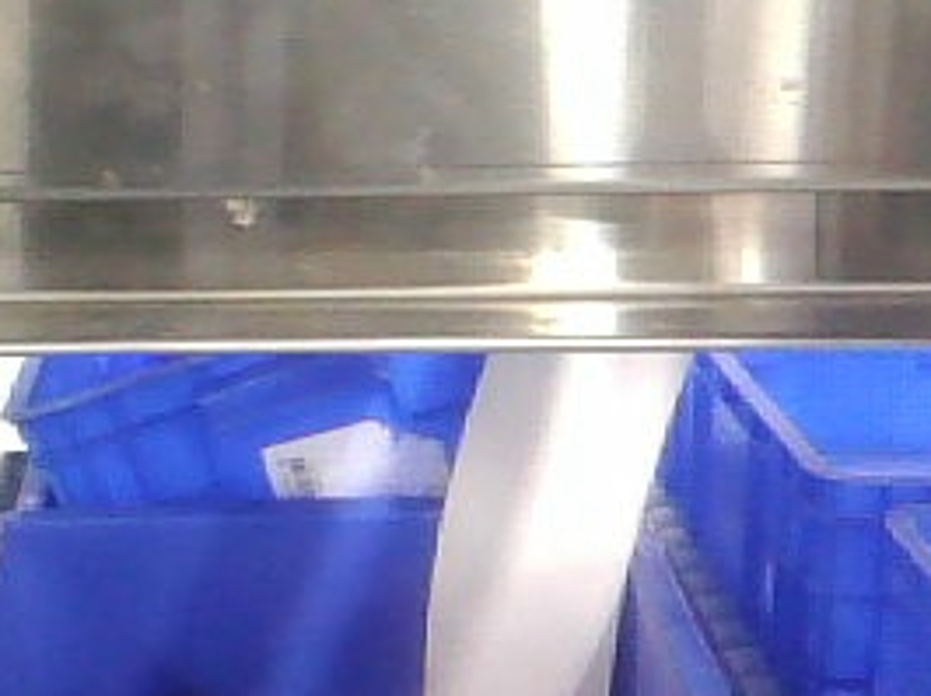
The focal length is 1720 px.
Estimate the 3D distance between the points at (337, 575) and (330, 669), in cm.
5.8
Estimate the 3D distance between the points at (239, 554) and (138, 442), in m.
0.090
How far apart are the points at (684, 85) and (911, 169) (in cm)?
4.6
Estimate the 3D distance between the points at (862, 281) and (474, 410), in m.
0.589
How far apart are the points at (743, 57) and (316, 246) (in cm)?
9.2
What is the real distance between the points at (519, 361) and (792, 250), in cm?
57.4
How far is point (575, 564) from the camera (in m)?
0.878
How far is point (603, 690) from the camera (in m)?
0.878
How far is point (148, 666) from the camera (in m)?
0.945
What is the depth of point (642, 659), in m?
0.863
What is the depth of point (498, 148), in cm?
31.4
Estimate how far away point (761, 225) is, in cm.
34.8
